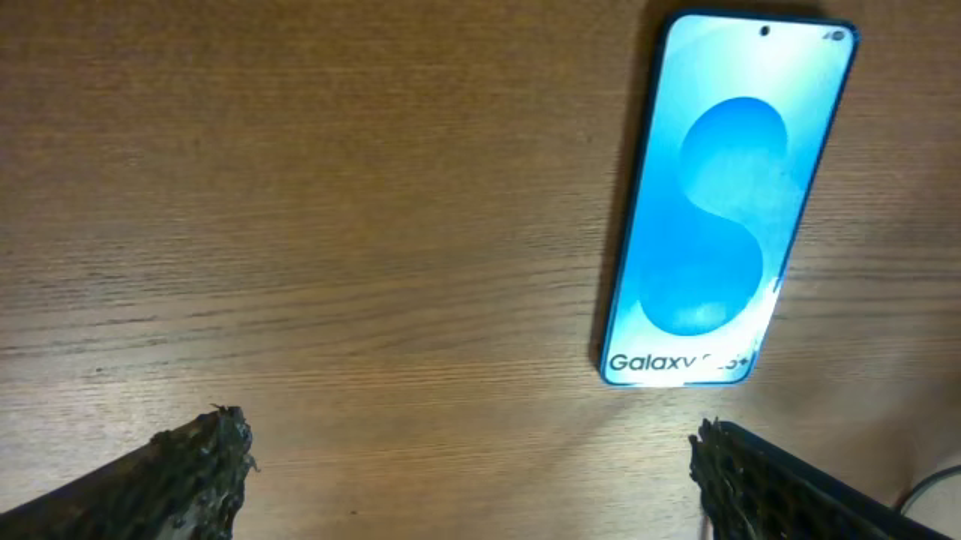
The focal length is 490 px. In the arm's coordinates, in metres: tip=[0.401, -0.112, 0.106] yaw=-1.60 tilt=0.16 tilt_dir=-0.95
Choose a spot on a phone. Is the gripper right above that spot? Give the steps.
Phone: at (753, 69)
Spot straight below the gripper: (444, 254)
Gap right in the picture ~ 0.114 m
Gap up in the picture ~ 0.072 m
Picture right, in the arm's axes = (cos(yaw), sin(yaw)) = (cos(-1.60), sin(-1.60)) = (-0.029, -1.000)
Picture up, in the arm's axes = (-sin(yaw), cos(yaw)) = (1.000, -0.029)
Move = gap right * picture right + gap up * picture up = 0.114 * (-0.029, -1.000) + 0.072 * (1.000, -0.029) = (0.069, -0.116) m
Goal = tip + move = (0.401, -0.112) + (0.069, -0.116) = (0.470, -0.228) m
Length of the move = sqrt(0.069**2 + (-0.116)**2) = 0.135 m
Lined up (within 0.02 m)? 0.135 >= 0.02, so no
